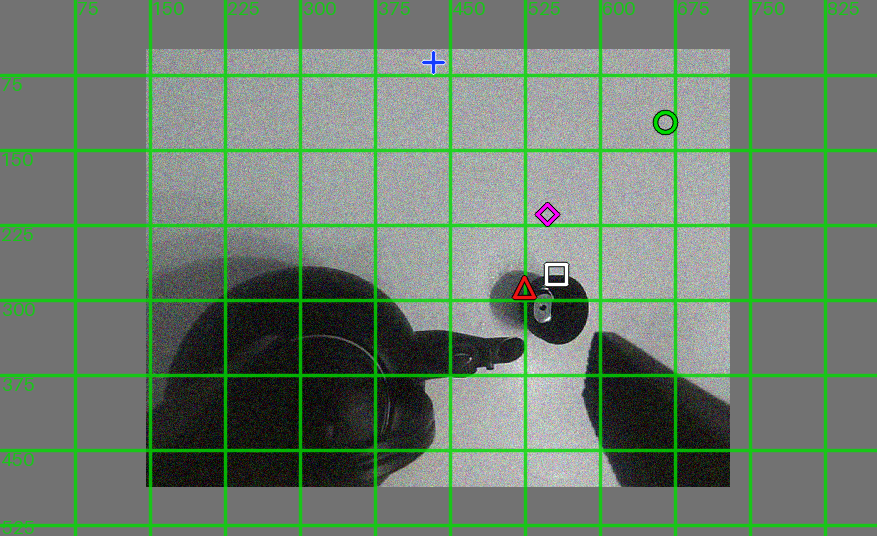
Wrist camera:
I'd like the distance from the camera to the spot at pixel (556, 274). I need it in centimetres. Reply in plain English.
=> The camera is 40.3 cm from the spot at pixel (556, 274).
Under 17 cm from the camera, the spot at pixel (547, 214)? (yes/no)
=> No.
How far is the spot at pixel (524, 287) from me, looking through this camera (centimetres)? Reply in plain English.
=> Somewhere near 39.5 cm.
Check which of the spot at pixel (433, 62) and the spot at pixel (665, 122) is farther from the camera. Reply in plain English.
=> That's the spot at pixel (665, 122).
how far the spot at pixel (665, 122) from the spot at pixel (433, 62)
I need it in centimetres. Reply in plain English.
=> Best guess: 19.2 cm.
